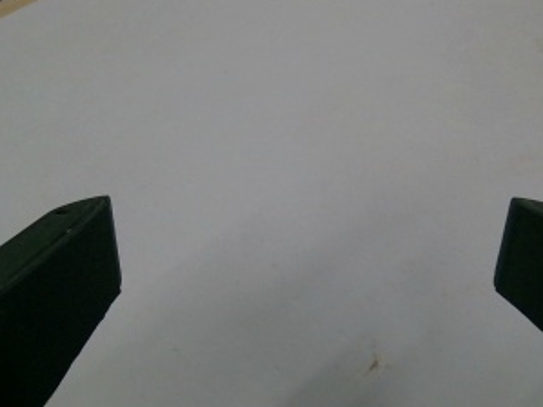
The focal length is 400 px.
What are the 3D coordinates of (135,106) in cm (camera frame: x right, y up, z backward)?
(-8.3, 5.9, -24.2)

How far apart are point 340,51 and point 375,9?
48 millimetres

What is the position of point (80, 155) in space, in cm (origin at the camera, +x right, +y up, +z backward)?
(-10.8, 2.7, -22.5)

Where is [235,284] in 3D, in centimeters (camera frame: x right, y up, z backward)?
(-1.5, -3.4, -16.5)

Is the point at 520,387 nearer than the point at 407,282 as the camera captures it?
Yes

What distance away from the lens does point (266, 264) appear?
16.8cm

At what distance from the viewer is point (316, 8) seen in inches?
10.64

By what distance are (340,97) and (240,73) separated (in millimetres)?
66

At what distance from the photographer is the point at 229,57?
0.834ft

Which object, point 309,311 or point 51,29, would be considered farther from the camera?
point 51,29

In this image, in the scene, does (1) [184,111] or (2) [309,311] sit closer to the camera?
(2) [309,311]

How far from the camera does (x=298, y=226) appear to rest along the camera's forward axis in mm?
176

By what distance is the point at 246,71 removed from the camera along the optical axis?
0.243m

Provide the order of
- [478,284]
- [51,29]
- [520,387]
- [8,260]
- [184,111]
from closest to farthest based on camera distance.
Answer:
[8,260]
[520,387]
[478,284]
[184,111]
[51,29]

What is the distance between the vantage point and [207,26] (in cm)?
27.9

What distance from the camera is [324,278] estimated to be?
6.30 inches

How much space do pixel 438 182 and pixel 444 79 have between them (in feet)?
0.233

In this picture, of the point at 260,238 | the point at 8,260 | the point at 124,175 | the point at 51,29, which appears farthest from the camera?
the point at 51,29

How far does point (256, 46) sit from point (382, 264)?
0.552 feet

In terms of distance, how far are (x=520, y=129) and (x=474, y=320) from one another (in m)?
0.100

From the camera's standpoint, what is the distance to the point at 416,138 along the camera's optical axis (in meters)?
0.193

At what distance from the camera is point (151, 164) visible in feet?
0.695

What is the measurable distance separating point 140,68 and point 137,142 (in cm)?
6.9
